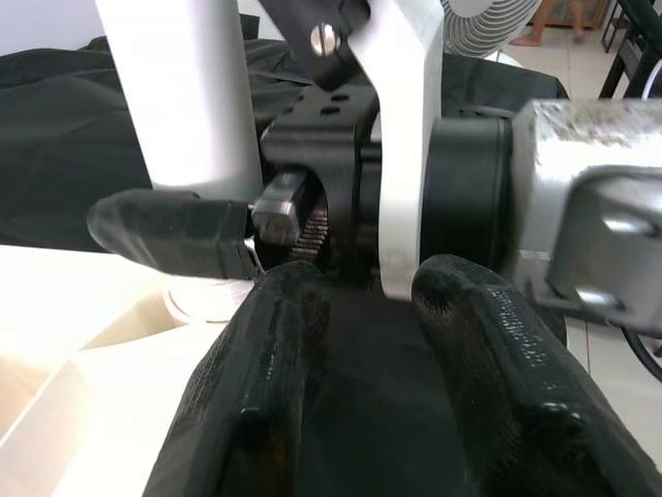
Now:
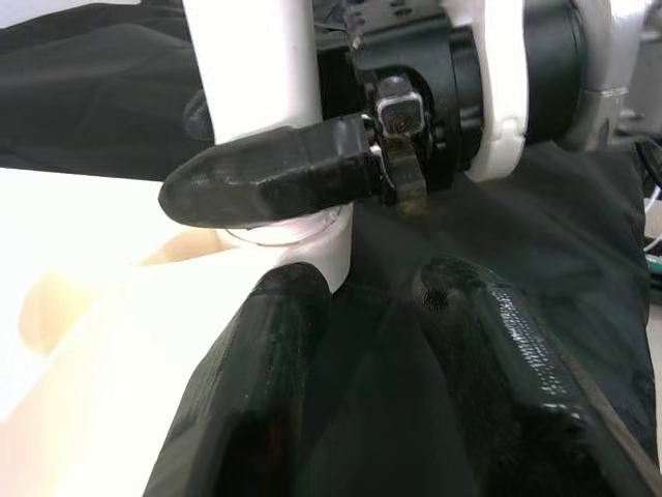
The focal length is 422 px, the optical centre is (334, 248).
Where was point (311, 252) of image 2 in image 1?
hidden
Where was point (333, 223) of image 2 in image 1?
hidden
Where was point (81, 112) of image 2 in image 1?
[21, 176]
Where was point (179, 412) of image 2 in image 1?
on the gripper
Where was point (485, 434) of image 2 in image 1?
on the gripper
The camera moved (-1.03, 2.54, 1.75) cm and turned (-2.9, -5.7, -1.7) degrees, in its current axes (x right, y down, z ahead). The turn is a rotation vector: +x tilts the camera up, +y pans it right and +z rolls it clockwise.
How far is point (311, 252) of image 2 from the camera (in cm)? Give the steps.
In image 1: hidden, so can't triangulate
Estimated depth ≈ 14.4 cm
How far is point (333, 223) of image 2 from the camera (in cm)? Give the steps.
In image 1: hidden, so can't triangulate
Estimated depth ≈ 14.6 cm
